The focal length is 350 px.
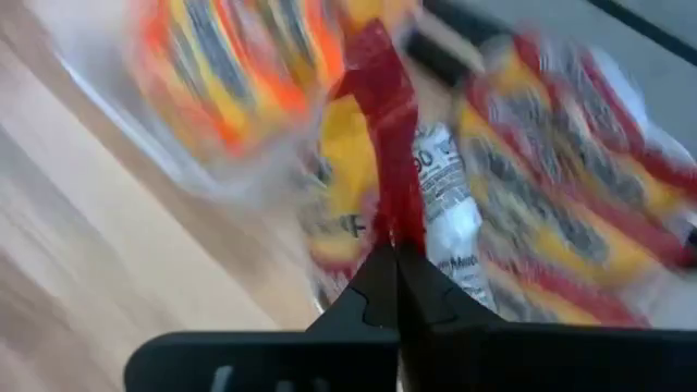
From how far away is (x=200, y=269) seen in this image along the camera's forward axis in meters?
0.248

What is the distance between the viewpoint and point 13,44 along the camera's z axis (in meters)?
0.290

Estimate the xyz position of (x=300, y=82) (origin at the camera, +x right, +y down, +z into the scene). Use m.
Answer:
(-0.028, -0.062, 0.188)

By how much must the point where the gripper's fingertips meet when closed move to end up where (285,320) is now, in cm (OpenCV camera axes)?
(-5.6, 6.5, 13.1)

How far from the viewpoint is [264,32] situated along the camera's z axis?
19.5cm

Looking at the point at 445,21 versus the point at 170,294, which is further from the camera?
the point at 445,21

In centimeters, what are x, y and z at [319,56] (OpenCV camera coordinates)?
(-1.8, -7.7, 19.2)

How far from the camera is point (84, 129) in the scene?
27.3 cm

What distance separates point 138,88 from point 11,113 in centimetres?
14.8

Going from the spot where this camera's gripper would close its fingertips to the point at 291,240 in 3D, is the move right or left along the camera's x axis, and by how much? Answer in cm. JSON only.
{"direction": "left", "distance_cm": 5.5}

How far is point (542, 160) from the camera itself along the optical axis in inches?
6.83

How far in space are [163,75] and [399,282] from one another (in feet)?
0.612

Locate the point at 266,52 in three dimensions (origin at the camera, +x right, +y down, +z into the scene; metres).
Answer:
(-0.046, -0.077, 0.187)

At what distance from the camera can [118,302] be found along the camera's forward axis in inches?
9.43

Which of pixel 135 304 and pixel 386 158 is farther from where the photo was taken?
pixel 135 304

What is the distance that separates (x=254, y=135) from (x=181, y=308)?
5.38 inches

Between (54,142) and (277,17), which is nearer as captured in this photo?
(277,17)

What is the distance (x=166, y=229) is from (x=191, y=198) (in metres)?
0.028

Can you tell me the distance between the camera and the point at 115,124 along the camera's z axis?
27.6 cm

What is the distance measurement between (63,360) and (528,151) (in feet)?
1.015

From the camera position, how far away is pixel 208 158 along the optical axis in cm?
21.3

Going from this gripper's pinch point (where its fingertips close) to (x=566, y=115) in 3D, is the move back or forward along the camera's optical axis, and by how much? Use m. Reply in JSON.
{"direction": "forward", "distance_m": 0.065}

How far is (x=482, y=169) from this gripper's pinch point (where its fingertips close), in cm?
9.6

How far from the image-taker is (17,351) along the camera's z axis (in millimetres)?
229

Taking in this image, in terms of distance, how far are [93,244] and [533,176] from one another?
0.944 ft

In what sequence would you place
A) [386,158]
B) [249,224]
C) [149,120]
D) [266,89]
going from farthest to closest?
[249,224]
[149,120]
[266,89]
[386,158]

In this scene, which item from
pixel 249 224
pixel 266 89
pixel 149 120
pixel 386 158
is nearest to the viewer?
pixel 386 158
